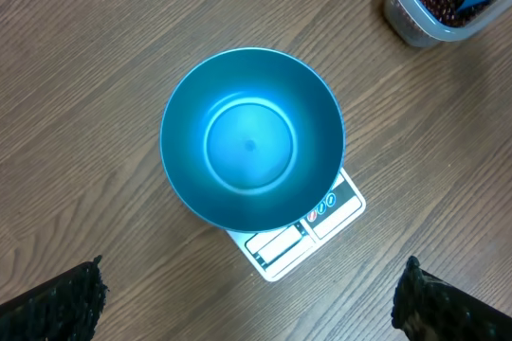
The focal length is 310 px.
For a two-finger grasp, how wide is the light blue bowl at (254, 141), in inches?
Roughly 6.5 in

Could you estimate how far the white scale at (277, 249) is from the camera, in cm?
Roughly 36.2 cm

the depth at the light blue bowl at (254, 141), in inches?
Roughly 13.5 in

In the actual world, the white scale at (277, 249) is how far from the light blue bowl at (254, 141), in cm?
Roughly 12.9 cm

